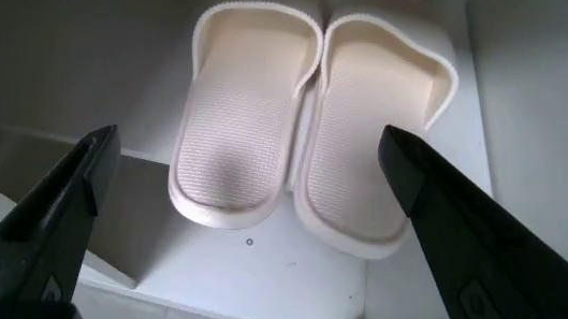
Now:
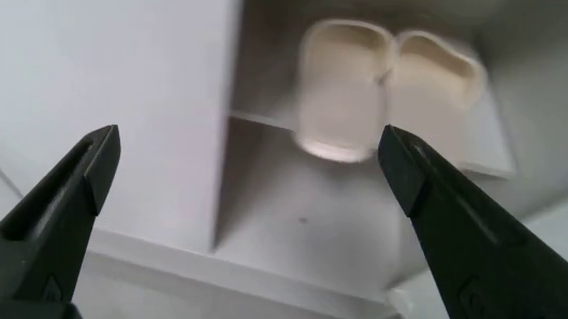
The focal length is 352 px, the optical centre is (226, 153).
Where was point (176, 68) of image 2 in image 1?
out of view
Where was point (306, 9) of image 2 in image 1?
out of view
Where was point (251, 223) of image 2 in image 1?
[186, 250]
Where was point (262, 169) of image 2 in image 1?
hidden
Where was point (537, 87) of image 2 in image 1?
[536, 106]
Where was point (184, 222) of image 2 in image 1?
hidden
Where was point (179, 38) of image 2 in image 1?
out of view
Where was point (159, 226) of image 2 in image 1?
hidden
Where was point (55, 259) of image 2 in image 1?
on the gripper
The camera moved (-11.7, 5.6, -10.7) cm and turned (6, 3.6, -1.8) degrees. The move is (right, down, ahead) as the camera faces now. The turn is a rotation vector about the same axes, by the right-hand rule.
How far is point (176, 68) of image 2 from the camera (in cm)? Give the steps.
In image 1: out of view, so can't triangulate
Estimated depth ~ 22.2 cm
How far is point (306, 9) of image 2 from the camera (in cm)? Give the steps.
In image 1: out of view, so can't triangulate
Estimated depth ~ 43.7 cm
